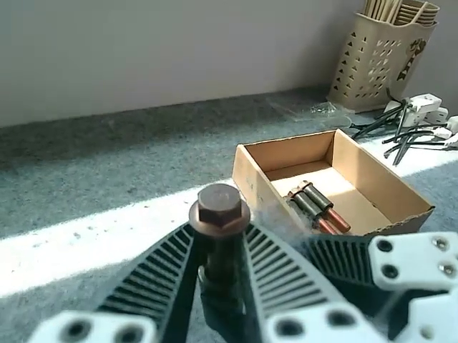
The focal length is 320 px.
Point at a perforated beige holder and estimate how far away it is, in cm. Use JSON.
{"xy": [382, 51], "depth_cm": 51.1}
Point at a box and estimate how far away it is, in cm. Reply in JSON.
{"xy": [373, 199], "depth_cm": 38.7}
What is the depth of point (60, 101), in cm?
43.7
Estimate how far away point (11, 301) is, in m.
0.248
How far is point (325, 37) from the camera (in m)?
0.584
